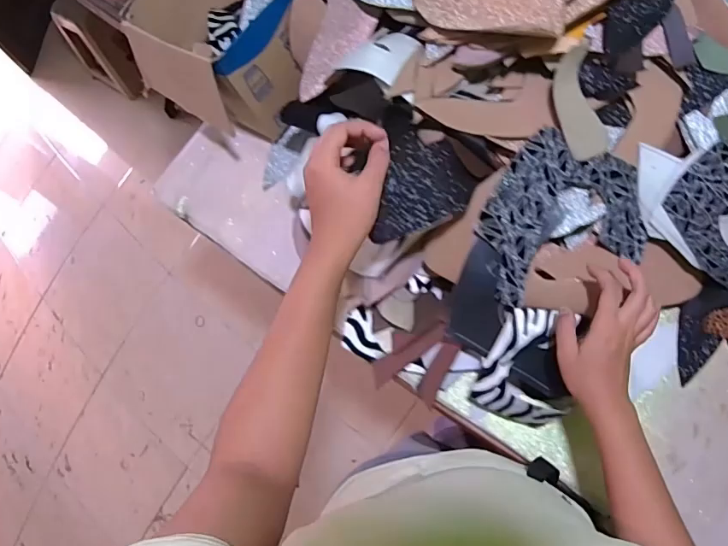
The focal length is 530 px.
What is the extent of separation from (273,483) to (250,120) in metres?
0.447

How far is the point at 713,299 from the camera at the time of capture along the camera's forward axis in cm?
52.2

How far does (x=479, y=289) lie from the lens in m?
0.517

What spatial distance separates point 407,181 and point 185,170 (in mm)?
360

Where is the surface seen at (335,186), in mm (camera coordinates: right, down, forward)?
(-24, -69, 425)

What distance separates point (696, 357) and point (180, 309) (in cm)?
133.3

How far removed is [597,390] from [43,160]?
84.63 inches

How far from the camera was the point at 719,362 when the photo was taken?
0.513 meters

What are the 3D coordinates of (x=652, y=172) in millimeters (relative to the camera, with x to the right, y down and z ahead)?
(296, -103, 478)

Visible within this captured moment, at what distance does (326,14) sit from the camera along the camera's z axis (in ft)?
1.887

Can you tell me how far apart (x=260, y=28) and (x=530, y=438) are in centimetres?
54.3

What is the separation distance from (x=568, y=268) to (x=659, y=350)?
0.164 meters

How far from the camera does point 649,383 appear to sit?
0.530 m

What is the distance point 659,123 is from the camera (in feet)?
1.568

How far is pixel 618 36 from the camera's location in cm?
45.6

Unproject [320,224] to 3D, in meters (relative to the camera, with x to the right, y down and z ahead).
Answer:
(-0.037, -0.040, 0.433)

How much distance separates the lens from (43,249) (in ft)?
5.409

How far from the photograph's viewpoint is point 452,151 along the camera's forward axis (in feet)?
1.709
